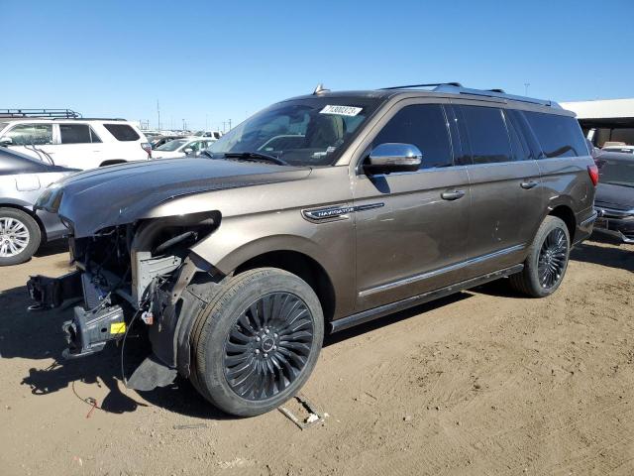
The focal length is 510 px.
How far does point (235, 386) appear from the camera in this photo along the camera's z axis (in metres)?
2.90

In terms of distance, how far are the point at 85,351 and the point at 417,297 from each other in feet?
7.66

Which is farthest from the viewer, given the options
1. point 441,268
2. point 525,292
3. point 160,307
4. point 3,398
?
point 525,292

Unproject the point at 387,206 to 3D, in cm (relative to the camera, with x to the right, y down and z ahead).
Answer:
(48, -21, 346)

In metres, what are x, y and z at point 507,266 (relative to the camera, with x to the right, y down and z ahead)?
(1.77, 0.26, 4.73)

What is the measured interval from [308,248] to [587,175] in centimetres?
389

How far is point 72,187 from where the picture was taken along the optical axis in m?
3.32

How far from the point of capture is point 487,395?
335cm

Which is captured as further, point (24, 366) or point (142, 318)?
point (24, 366)

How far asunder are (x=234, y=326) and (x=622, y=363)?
9.82ft

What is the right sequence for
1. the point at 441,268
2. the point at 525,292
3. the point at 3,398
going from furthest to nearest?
the point at 525,292 > the point at 441,268 > the point at 3,398

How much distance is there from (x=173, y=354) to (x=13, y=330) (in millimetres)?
2345

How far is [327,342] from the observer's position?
414cm

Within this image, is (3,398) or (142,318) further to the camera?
(3,398)

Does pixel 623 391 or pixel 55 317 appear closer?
pixel 623 391

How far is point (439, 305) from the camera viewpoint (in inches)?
199

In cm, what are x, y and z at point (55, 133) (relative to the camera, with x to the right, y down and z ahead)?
(-537, -215, 1047)

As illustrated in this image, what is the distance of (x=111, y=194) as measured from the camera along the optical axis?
115 inches

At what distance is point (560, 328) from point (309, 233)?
9.10 ft

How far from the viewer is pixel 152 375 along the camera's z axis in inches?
108

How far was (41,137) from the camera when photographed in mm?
10508

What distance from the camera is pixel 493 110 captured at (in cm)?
459

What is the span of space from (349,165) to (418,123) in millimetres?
861
